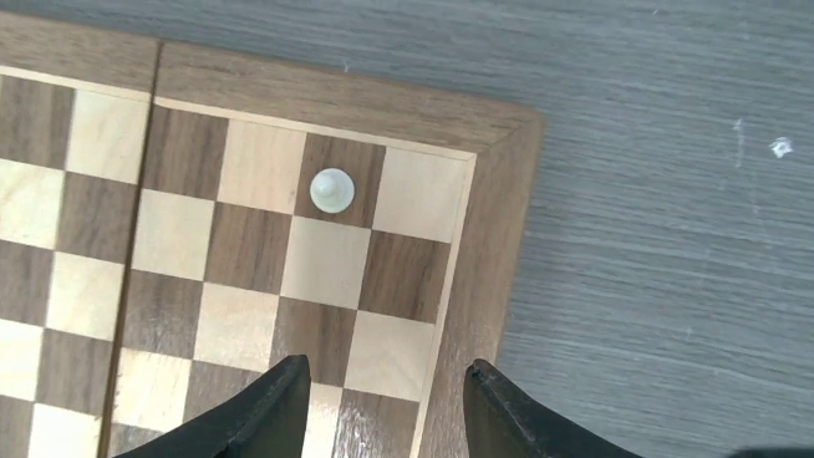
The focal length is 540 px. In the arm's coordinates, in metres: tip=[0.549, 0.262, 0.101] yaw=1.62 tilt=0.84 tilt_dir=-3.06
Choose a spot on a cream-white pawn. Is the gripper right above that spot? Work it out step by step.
Cream-white pawn: pixel (331, 183)
Spot straight below the gripper: (390, 348)
Gap right in the image ≈ -0.021 m
Gap up in the image ≈ 0.060 m
Image right, in the arm's axes = (cos(yaw), sin(yaw)) = (cos(1.62), sin(1.62)) = (-0.049, 0.999)
Image up, in the arm's axes = (-sin(yaw), cos(yaw)) = (-0.999, -0.049)
Move = gap right × image right + gap up × image up = -0.021 × (-0.049, 0.999) + 0.060 × (-0.999, -0.049) = (-0.059, -0.024) m
Target = tip + move = (0.549, 0.262) + (-0.059, -0.024) = (0.490, 0.238) m
Distance to move = √((-0.059)² + (-0.024)²) = 0.064 m
Lined up (within 0.02 m)? 0.064 ≥ 0.02, so no
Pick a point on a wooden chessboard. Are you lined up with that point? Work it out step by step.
Wooden chessboard: pixel (152, 268)
Spot straight below the gripper: (390, 348)
Gap right in the image ≈ -0.091 m
Gap up in the image ≈ 0.030 m
Image right, in the arm's axes = (cos(yaw), sin(yaw)) = (cos(1.62), sin(1.62)) = (-0.049, 0.999)
Image up, in the arm's axes = (-sin(yaw), cos(yaw)) = (-0.999, -0.049)
Move = gap right × image right + gap up × image up = -0.091 × (-0.049, 0.999) + 0.030 × (-0.999, -0.049) = (-0.026, -0.092) m
Target = tip + move = (0.549, 0.262) + (-0.026, -0.092) = (0.523, 0.170) m
Distance to move = √((-0.026)² + (-0.092)²) = 0.096 m
Lined up (within 0.02 m)? 0.096 ≥ 0.02, so no
